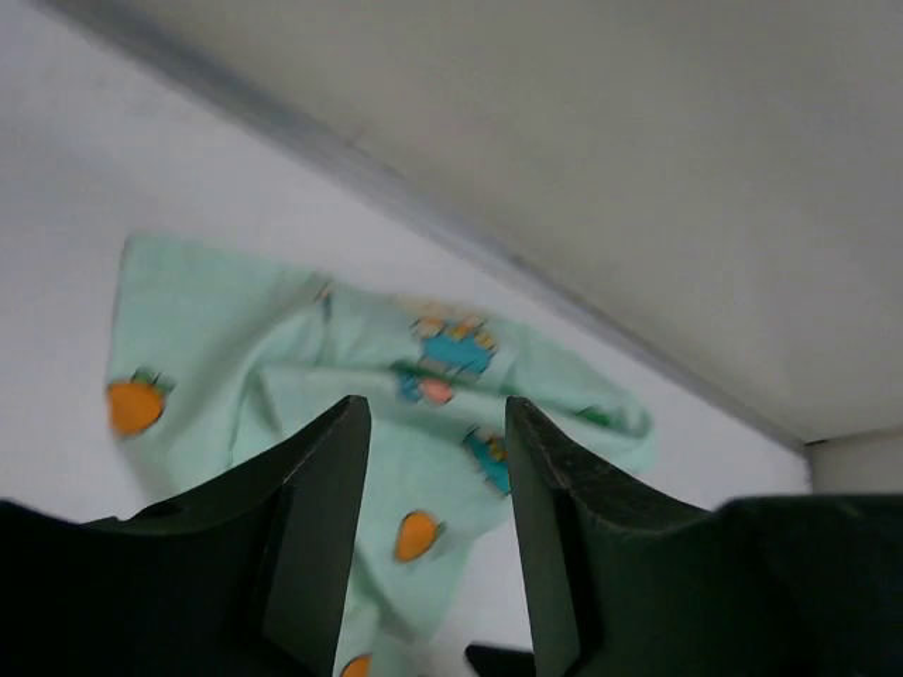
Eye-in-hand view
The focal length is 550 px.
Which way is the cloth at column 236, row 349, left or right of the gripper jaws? left
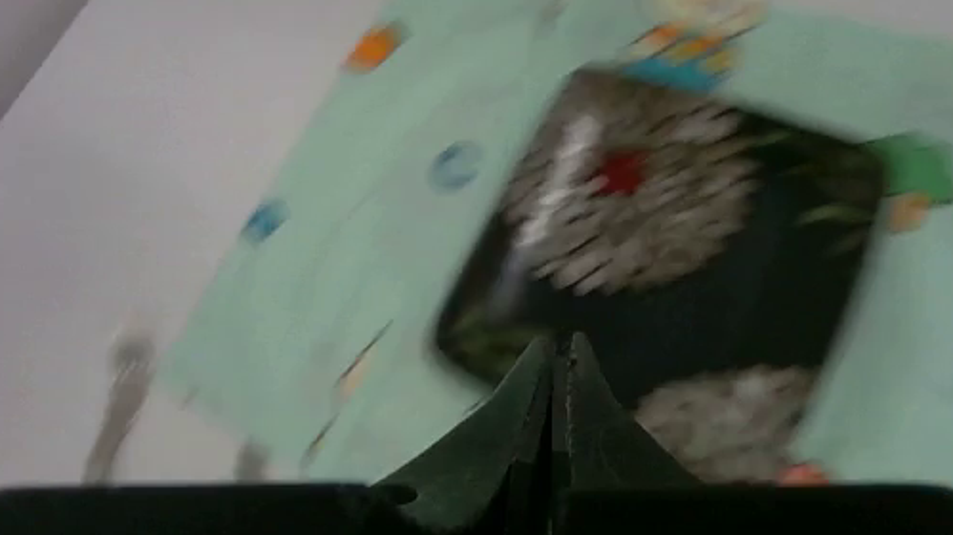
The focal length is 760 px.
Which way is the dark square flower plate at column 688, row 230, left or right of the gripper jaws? right
